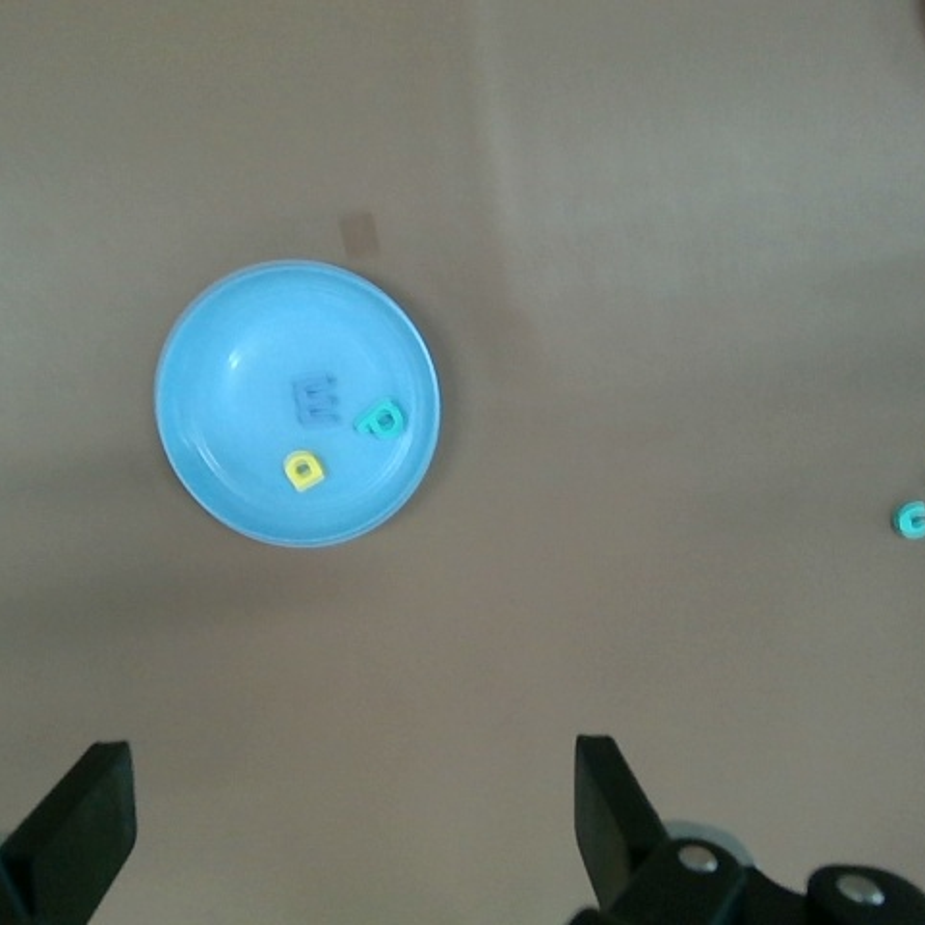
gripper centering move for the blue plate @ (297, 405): left: 7 centimeters and up: 8 centimeters
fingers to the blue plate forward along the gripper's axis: 38 centimeters
